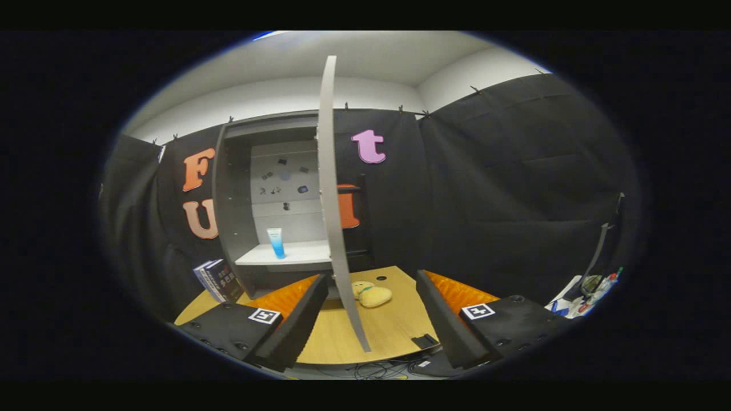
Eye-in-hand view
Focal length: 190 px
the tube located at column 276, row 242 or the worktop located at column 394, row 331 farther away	tube
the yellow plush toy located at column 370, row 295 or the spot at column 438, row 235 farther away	spot at column 438, row 235
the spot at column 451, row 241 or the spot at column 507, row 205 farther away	spot at column 451, row 241
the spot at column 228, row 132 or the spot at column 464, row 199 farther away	spot at column 464, row 199
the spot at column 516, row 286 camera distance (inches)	26.1
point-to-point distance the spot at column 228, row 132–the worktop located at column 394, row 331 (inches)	38.0
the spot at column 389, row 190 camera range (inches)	41.5
